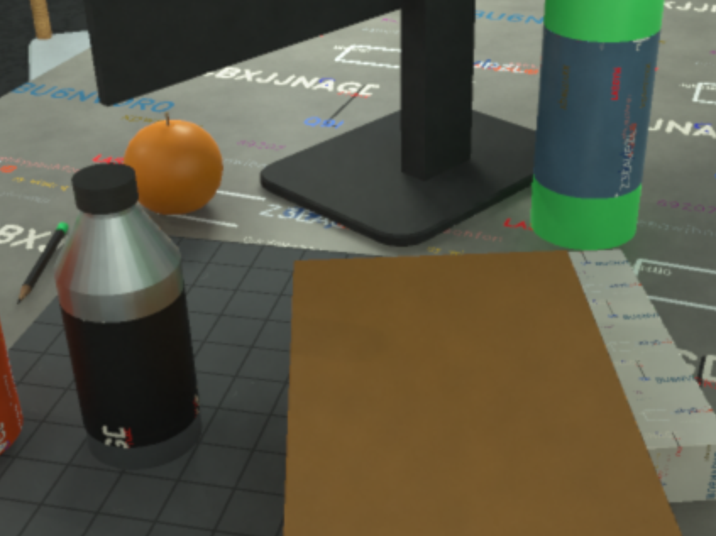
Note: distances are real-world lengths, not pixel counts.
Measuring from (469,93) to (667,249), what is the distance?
196mm

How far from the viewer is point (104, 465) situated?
57.1cm

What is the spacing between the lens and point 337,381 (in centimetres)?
49.3

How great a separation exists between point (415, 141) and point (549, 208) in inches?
4.95

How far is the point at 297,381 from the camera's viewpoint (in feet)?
1.620

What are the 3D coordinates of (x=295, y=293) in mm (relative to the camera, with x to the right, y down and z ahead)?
(-32, 13, 560)

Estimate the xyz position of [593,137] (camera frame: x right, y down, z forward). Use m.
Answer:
(0.155, -0.086, 0.714)

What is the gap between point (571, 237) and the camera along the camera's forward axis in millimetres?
755

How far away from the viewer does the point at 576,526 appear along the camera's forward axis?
409 mm

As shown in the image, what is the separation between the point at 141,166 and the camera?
2.555ft

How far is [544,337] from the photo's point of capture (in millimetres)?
519

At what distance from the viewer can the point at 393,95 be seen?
1017 mm

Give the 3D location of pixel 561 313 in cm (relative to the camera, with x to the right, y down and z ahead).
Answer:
(10.1, 2.3, 53.7)

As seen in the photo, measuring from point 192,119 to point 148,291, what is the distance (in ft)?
1.593

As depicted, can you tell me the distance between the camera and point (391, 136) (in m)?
0.911
